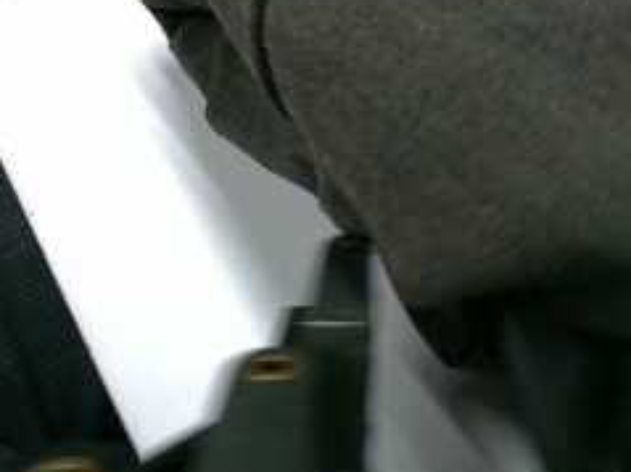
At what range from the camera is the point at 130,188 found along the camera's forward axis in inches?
7.35

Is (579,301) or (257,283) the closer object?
(579,301)

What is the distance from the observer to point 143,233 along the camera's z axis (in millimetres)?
177

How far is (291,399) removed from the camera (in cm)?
6.8

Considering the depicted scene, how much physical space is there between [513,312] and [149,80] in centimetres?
17.2

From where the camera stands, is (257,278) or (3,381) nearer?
(257,278)

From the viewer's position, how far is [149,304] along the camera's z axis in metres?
0.17

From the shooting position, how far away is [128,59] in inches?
8.71

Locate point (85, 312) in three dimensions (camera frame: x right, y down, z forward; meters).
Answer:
(-0.063, 0.021, 0.167)

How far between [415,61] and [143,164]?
0.14 metres

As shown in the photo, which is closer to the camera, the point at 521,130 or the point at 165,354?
the point at 521,130

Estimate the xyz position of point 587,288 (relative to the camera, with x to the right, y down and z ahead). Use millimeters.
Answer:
(35, 7, 69)

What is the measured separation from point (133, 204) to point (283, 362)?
0.400 ft

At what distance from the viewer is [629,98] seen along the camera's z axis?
2.34 inches

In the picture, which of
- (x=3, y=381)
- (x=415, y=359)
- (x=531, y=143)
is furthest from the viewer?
(x=3, y=381)

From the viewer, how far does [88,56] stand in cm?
22.7

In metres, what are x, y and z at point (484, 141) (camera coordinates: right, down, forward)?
(0.020, -0.011, 0.065)

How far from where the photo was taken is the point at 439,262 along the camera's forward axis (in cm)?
7.1

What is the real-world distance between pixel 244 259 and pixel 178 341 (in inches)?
1.11

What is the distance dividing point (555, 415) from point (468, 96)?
0.148ft

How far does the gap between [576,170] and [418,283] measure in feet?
0.08

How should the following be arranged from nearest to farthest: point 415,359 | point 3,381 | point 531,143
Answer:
point 531,143
point 415,359
point 3,381

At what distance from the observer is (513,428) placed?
0.467ft
